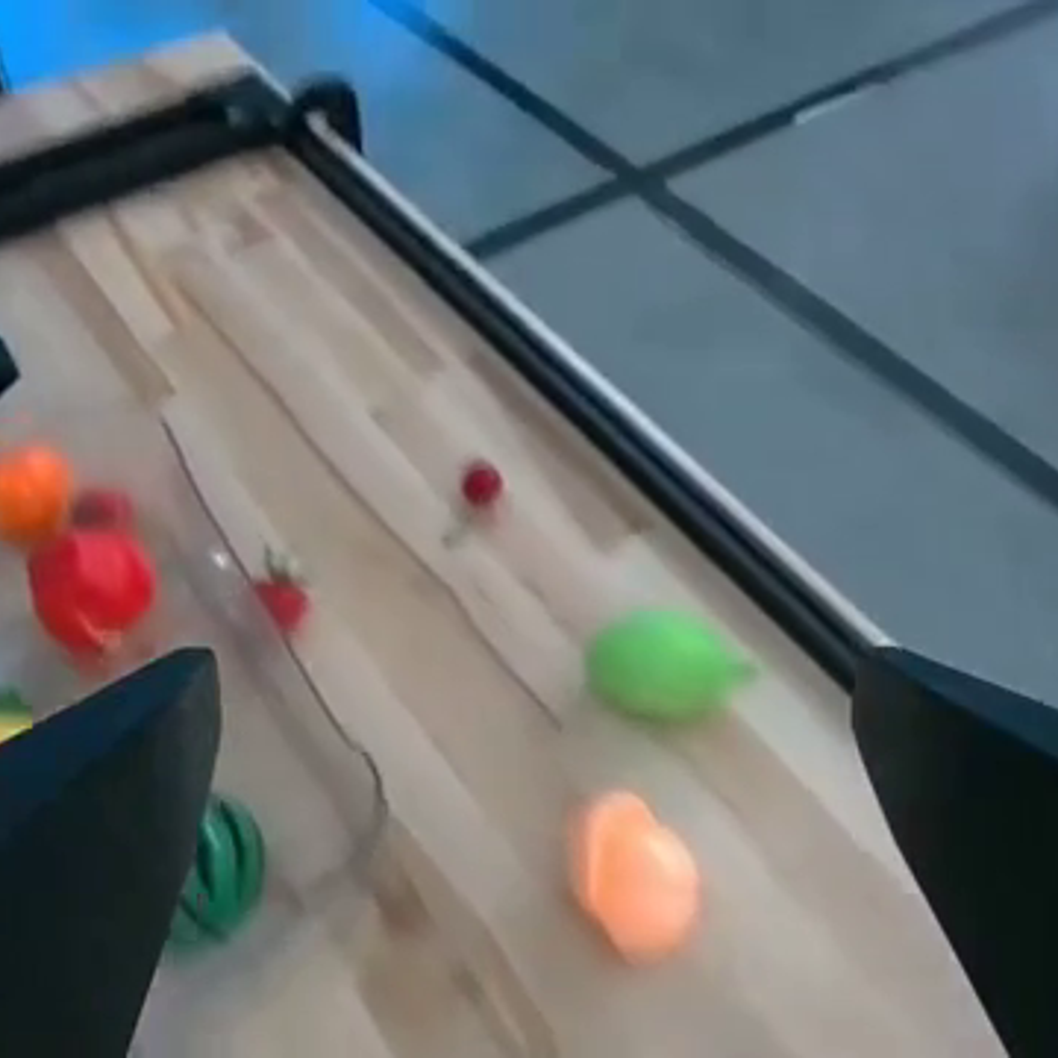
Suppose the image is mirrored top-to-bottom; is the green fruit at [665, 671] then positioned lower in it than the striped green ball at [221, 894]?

yes

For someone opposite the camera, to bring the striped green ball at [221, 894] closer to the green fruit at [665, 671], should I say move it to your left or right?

left

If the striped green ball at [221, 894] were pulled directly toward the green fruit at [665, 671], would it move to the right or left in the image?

right

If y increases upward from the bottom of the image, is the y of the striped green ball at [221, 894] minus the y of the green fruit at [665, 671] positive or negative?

negative

